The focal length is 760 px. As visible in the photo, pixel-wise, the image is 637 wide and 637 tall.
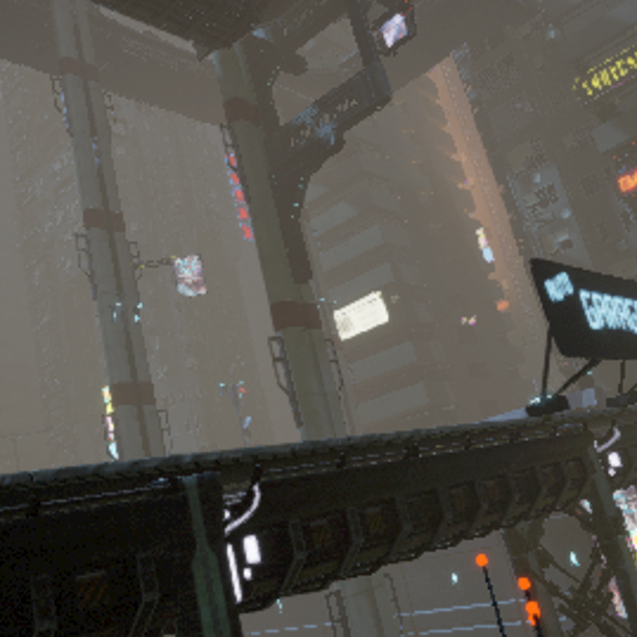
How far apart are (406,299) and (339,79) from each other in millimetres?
16372

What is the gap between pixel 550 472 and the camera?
17663 mm

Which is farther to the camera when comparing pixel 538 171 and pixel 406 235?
pixel 406 235

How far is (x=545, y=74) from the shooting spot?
4894cm

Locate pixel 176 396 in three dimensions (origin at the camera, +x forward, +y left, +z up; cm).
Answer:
(7362, 1403, -749)

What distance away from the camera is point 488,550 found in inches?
1442

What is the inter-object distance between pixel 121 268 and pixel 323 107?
14.1m

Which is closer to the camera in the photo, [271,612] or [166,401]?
[271,612]

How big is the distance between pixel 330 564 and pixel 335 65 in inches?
1735

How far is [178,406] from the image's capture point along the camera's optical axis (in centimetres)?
7336

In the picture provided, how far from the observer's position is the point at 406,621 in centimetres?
3913

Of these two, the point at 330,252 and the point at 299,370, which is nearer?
the point at 299,370

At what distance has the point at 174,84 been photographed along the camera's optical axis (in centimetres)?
5073

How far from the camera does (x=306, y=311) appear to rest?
29.3 meters

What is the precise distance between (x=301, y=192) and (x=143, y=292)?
169 feet

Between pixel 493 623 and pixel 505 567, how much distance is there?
2743mm

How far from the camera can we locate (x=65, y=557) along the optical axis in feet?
27.5

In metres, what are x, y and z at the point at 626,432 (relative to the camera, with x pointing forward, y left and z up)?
(21.39, -8.40, -3.08)

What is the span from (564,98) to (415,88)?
23192 mm

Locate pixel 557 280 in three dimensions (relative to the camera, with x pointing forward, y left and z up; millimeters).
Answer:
(15477, -4769, 795)

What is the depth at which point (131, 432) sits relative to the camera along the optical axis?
113 ft

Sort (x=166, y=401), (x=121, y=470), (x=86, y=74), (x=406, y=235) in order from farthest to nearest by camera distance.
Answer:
(x=166, y=401)
(x=406, y=235)
(x=86, y=74)
(x=121, y=470)

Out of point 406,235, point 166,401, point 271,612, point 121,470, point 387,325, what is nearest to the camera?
point 121,470
